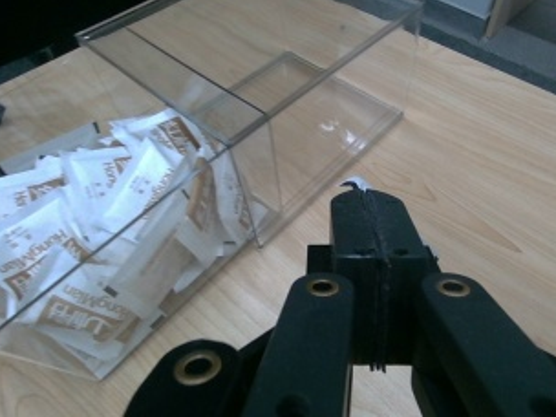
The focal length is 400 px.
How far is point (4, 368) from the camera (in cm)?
24.5
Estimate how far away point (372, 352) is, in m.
0.082
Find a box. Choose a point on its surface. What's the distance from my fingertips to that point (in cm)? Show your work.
Where the fingertips would meet: pixel (359, 220), depth ≈ 11.2 cm
Box: pixel (236, 112), depth ≈ 23.0 cm
Forward = object depth − fingertip depth = 23.0 − 11.2 = 11.8 cm
Right of the fingertips ≈ -6.2 cm
Down from the fingertips ≈ -5.6 cm
Distance = √(forward² + right² + down²) = √(11.8² + (-6.2)² + (-5.6)²) = 14.5 cm
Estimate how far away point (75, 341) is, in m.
0.213
